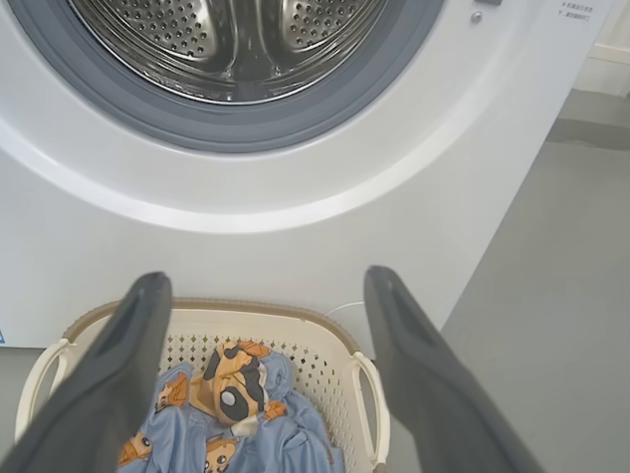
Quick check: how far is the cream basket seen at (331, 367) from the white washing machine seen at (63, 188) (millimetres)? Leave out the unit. 309
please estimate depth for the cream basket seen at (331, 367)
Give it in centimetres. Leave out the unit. 51.5
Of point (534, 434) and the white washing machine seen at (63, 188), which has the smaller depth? white washing machine seen at (63, 188)
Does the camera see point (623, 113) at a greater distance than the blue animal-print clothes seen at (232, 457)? yes
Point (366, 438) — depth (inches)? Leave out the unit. 17.2
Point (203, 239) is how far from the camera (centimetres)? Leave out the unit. 46.3
